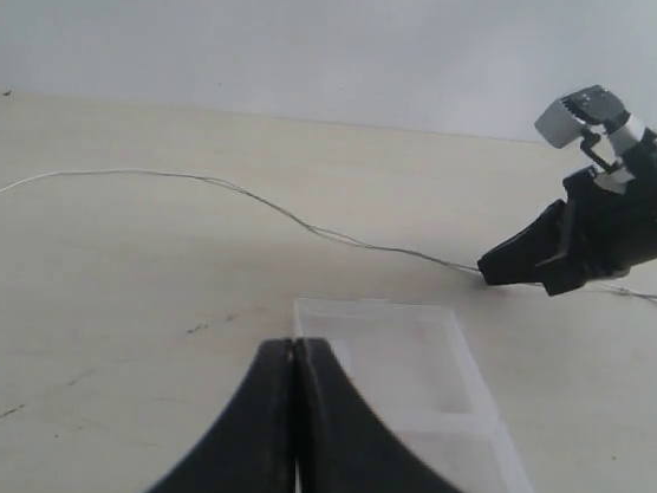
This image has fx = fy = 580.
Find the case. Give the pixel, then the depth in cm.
x=408, y=359, 38 cm
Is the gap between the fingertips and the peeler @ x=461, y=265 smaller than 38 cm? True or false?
I don't see any peeler in this image.
